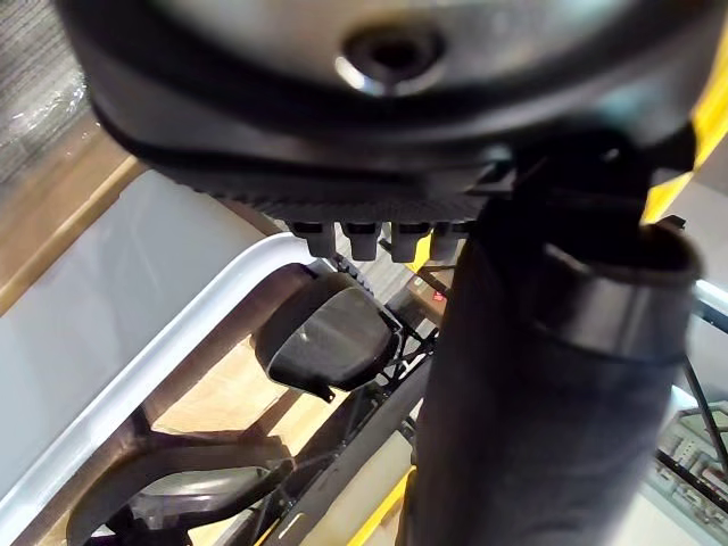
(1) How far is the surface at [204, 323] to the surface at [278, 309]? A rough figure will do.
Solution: 3 in
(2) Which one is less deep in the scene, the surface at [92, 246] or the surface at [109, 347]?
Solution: The surface at [109, 347]
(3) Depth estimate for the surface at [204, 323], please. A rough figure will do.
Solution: 13 in
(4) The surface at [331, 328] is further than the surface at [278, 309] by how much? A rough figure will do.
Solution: 2 in
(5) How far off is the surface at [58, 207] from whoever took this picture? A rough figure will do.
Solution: 20 in
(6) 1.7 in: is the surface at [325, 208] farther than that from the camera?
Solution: Yes
